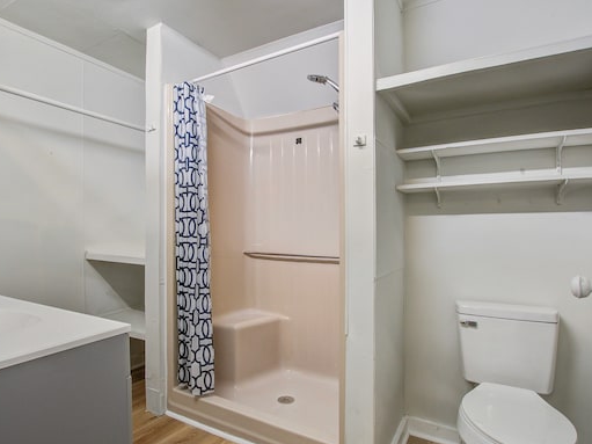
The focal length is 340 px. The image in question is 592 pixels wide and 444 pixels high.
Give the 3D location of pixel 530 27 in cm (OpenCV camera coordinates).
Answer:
(117, -98, 178)

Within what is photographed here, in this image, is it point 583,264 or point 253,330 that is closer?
point 583,264

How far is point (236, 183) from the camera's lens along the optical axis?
2652 millimetres

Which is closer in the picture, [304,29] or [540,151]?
[540,151]

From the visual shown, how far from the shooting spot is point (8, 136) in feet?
6.79

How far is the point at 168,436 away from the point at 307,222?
1.59 metres

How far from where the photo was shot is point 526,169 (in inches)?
69.4

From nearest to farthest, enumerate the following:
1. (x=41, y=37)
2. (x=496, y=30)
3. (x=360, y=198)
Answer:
(x=360, y=198) < (x=496, y=30) < (x=41, y=37)

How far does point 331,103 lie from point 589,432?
2273 millimetres

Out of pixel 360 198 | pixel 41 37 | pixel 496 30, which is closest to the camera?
pixel 360 198

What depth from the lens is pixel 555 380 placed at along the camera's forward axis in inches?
67.2

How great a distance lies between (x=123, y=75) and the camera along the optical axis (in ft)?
9.09

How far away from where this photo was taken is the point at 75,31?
7.23 ft

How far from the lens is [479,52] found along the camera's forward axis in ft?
6.16

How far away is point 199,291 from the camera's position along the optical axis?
2.05 meters

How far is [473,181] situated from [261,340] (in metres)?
1.69

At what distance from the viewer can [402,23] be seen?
2.04 m

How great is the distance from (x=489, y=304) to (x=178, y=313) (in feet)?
5.72

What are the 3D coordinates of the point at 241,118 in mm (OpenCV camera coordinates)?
(-441, -820, 2694)

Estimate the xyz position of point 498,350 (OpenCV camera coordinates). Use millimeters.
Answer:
(977, 625, 1683)

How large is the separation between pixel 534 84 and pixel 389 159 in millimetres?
699

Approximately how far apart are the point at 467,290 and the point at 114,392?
1.74 metres

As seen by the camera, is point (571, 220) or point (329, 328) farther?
point (329, 328)
